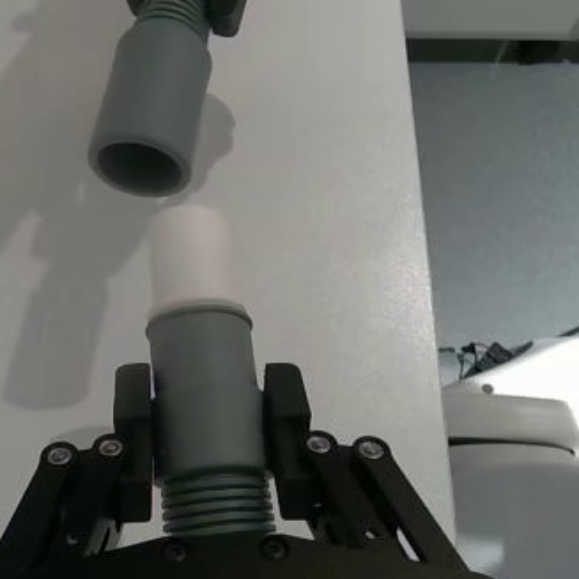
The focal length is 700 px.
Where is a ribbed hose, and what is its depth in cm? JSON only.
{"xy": [223, 501], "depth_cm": 14.8}
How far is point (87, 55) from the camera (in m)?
0.334
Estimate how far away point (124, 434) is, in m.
0.154
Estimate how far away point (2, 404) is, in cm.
27.8
